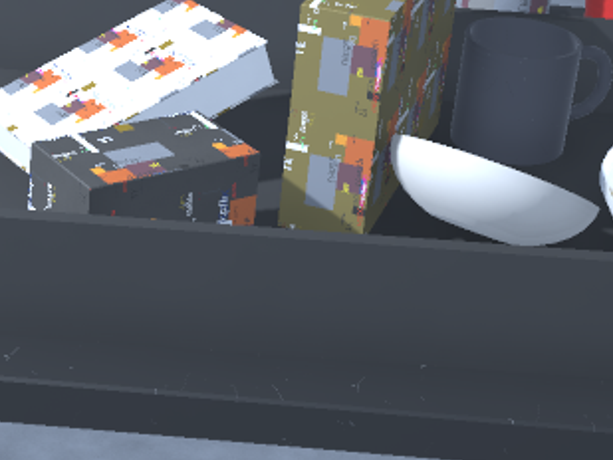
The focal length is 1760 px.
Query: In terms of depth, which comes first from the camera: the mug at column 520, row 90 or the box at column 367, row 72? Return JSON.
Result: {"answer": "box"}
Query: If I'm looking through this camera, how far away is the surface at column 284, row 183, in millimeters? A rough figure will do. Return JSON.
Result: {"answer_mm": 1121}
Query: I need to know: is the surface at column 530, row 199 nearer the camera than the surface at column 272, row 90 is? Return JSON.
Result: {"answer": true}
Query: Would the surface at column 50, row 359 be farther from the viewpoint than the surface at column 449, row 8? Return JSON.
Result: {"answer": false}
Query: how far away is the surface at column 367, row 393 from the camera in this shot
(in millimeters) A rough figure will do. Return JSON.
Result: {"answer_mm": 972}
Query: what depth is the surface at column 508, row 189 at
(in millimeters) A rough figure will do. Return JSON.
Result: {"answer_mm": 1057}
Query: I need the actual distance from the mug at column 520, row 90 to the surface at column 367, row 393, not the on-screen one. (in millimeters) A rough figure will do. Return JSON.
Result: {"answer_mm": 342}
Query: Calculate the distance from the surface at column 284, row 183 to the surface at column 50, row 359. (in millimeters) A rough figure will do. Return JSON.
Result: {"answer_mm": 224}
